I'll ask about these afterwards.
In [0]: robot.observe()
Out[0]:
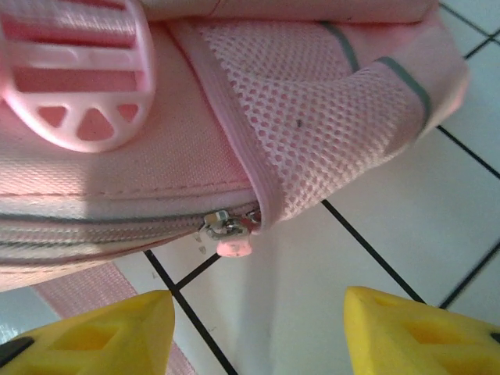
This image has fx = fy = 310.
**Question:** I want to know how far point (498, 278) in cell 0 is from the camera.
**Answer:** Approximately 172 mm

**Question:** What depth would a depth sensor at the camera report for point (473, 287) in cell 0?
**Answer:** Approximately 170 mm

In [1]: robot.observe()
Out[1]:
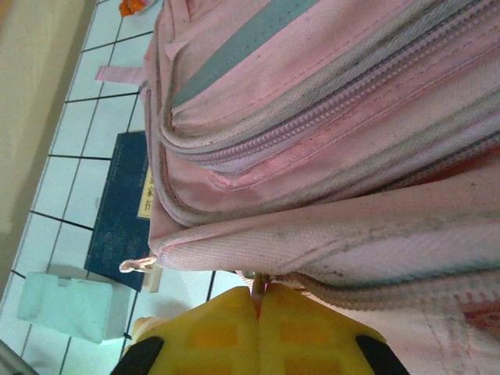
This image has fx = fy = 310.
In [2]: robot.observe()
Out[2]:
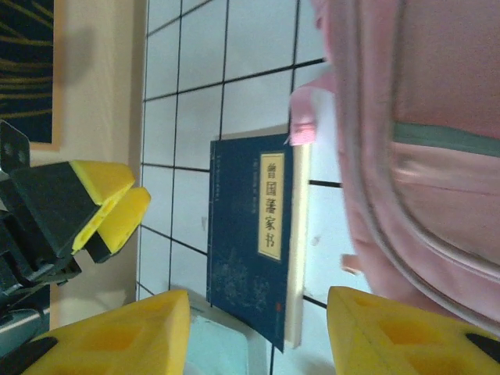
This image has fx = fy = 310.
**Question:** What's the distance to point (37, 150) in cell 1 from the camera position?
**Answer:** Approximately 591 mm

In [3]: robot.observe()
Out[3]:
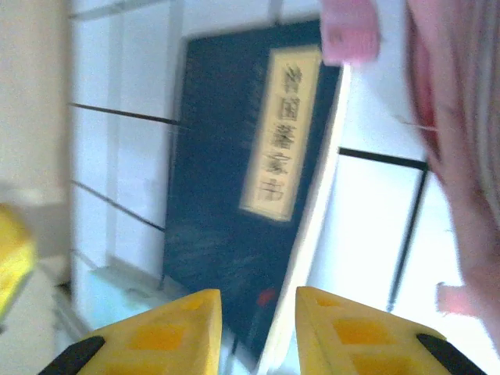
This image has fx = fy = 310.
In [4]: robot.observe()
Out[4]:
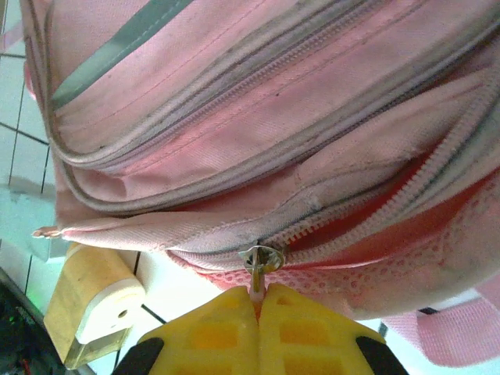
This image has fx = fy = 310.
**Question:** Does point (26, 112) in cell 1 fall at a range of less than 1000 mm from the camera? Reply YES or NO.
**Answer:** YES

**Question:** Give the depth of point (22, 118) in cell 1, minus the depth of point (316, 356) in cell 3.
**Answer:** 504 mm

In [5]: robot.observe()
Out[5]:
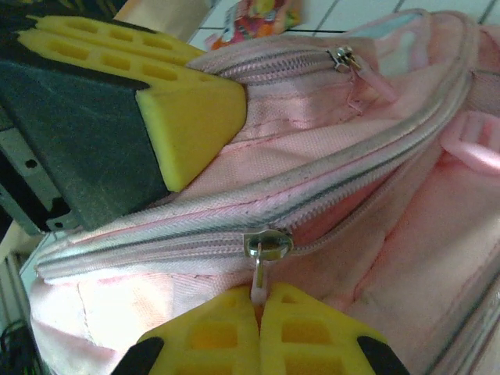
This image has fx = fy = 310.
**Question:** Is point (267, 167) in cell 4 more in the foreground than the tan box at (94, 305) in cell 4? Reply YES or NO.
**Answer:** YES

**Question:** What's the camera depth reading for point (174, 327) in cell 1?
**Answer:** Approximately 68 mm

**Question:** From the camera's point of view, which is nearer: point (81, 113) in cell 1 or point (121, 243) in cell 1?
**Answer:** Point (121, 243) in cell 1

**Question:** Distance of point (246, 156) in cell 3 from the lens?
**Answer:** Approximately 206 mm

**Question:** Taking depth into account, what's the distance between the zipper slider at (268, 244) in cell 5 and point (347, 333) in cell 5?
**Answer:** Approximately 30 mm

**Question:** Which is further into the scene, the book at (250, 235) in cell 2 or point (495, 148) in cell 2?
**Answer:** The book at (250, 235) in cell 2

